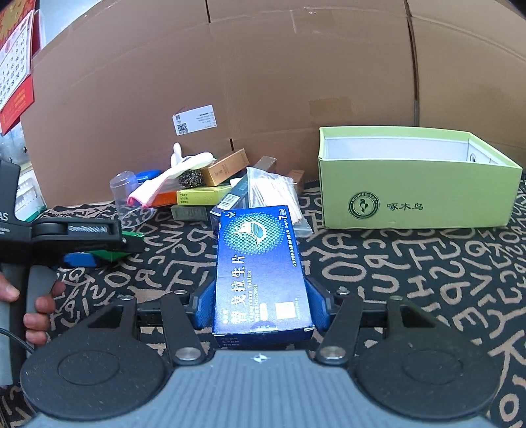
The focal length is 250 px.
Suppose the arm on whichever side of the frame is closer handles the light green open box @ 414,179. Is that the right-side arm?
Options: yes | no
yes
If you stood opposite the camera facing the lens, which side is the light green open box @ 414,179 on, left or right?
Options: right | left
left
